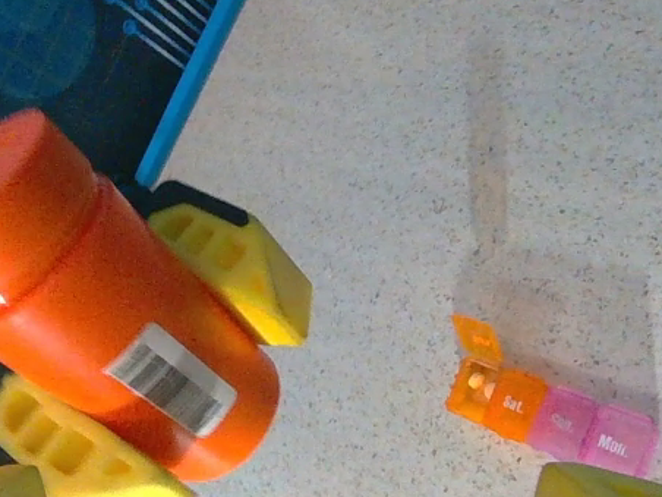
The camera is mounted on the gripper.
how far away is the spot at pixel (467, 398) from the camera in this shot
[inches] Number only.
14.8
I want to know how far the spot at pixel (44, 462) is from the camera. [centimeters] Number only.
13.6
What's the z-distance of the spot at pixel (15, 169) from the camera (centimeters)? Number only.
10.9
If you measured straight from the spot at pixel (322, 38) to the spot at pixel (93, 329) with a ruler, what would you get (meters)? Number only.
0.567
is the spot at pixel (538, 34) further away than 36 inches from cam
no
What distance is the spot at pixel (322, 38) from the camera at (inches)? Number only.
24.9
